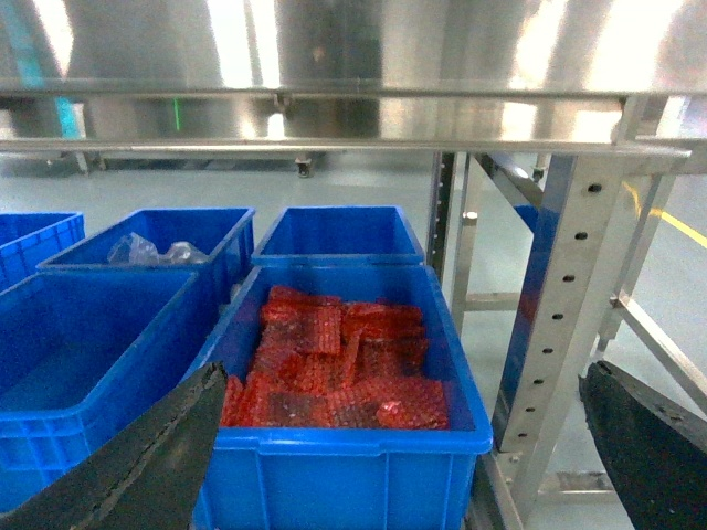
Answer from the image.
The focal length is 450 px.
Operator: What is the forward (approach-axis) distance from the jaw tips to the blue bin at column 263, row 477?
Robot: 0.219 meters in the pointing direction.
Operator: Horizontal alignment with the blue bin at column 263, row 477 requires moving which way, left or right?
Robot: Left, as far as I can tell.
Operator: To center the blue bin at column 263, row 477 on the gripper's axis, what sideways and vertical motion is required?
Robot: It's 0.118 meters left and 0.352 meters down in the gripper's frame.
